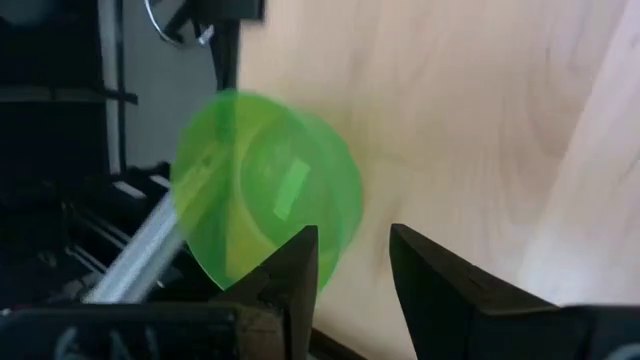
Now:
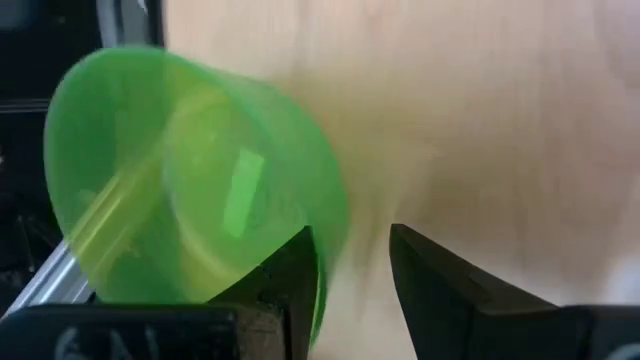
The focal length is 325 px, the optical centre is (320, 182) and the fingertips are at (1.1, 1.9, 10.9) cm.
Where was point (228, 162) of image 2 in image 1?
[283, 167]
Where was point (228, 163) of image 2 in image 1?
[283, 167]
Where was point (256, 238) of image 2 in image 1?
[296, 220]
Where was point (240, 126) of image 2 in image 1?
[298, 146]
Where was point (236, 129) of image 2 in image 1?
[293, 145]
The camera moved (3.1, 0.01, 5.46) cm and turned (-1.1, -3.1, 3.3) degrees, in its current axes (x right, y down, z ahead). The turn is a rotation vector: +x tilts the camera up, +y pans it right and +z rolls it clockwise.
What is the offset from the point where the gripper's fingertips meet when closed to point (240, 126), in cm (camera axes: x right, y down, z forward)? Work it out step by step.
In image 1: (298, 146)
Lens distortion: small
Corrected for the turn = (298, 146) rotated by (1.1, 3.1, -3.3) degrees = (313, 141)
Disparity in x = 313 - 240 = 73 px
Pixels from centre = 313 - 320 = -7 px
Depth = (focal length * move right - pixels from centre * move ahead) / disparity = (325 * 3.1 - (-7) * 5.46) / 73 = (1007.5 - (-38.22)) / 73 = 1045.72 / 73 = 14.3 cm
Right of the camera = (x - centre x) * depth / focal length = (240 - 320) * 14.3 / 325 = -3.5 cm
Down from the camera = (y - centre y) * depth / focal length = (126 - 182) * 14.3 / 325 = -2.5 cm
From the fingertips = (right, down, depth) - fingertips = (-3.5, -2.5, 14.3) - (1.1, 1.9, 10.9) = (-4.6, -4.4, 3.4) cm
Between the fingers? no
